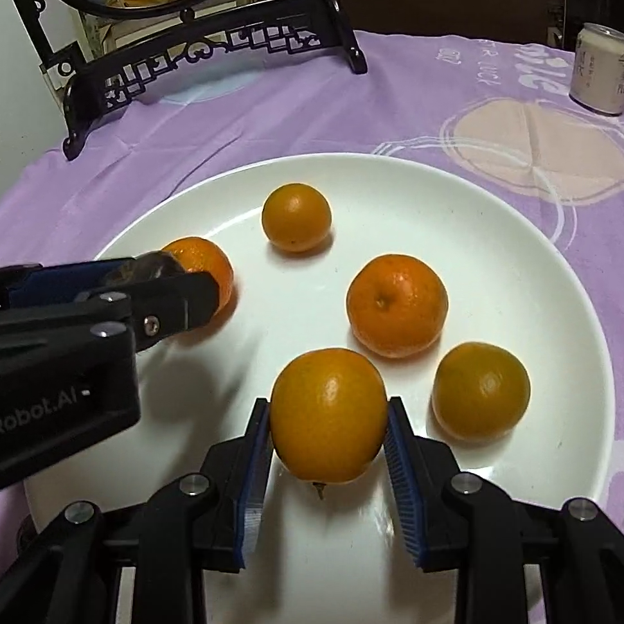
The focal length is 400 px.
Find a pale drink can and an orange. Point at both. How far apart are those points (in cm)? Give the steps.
Pale drink can: at (603, 77), depth ≈ 27.0 cm
Orange: at (328, 414), depth ≈ 9.9 cm
Gap in the image plane ≈ 37.0 cm
Depth gap = 27.0 - 9.9 = 17.1 cm
Total distance = √(gap in the image plane² + depth gap²) = √(37.0² + 17.1²) = 40.8 cm
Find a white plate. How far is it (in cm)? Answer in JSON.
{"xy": [549, 249], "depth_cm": 15.8}
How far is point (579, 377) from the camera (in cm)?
12.8
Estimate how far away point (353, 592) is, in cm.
11.4
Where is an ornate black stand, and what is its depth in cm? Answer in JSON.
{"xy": [202, 51], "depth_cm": 40.5}
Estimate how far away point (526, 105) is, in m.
0.31
